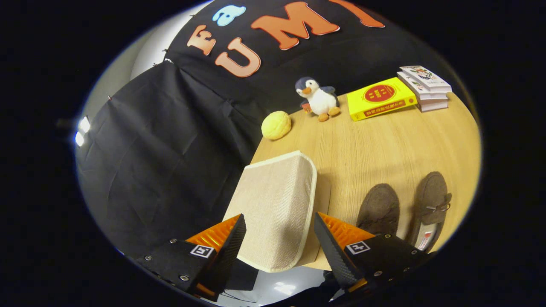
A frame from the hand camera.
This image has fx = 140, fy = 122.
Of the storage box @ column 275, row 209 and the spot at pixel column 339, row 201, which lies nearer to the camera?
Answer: The storage box @ column 275, row 209
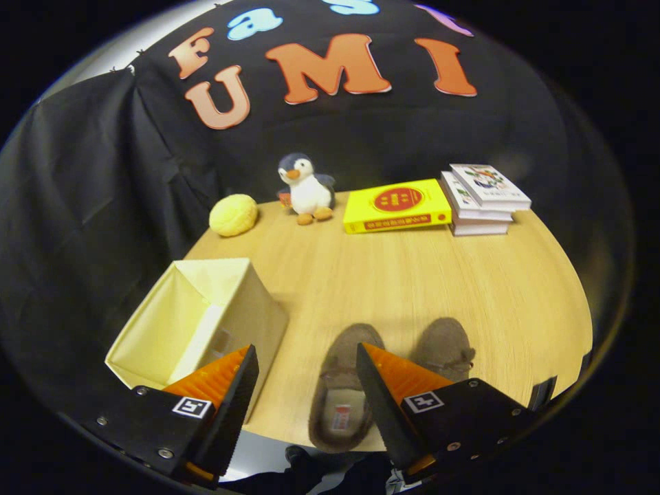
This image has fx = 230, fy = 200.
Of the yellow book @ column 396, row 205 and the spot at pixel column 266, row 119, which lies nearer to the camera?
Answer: The yellow book @ column 396, row 205
